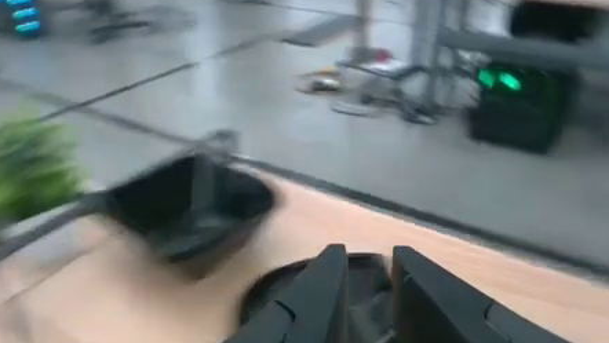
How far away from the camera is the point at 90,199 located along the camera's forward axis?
0.295 metres

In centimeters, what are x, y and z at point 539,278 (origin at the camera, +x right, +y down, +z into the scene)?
(15.0, 6.9, 27.4)

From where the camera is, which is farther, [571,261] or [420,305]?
[571,261]

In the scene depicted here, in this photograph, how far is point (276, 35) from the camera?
3.872 m

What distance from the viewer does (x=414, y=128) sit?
249.0 cm

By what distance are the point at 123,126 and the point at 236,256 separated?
8.084 feet

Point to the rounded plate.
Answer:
[274, 287]

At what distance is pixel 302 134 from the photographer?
2425 millimetres

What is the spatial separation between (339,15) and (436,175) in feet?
7.853

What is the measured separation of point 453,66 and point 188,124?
60.28 inches

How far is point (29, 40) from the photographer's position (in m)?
3.753

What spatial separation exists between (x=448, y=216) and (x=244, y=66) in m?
2.058

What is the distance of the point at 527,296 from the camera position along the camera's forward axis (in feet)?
0.856

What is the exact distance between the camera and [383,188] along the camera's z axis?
6.513 ft

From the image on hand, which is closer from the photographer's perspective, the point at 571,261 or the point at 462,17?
the point at 571,261

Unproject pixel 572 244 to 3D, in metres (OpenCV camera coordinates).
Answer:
(1.048, 0.285, 1.672)

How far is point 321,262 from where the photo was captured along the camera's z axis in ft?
0.306

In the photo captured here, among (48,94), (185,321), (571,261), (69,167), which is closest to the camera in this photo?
(185,321)
